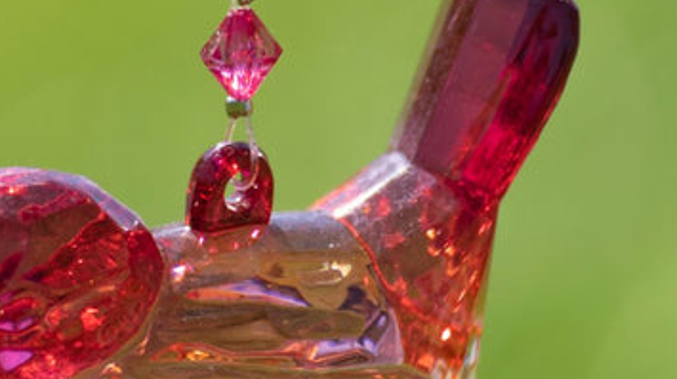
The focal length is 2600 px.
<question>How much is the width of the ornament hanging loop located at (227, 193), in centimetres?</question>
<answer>1.1 centimetres</answer>
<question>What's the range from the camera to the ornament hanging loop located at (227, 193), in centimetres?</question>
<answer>30.7 centimetres</answer>
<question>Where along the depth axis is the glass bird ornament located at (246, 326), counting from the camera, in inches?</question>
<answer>11.9 inches</answer>
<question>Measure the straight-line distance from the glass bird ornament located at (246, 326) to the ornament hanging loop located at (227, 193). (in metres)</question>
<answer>0.017 metres</answer>
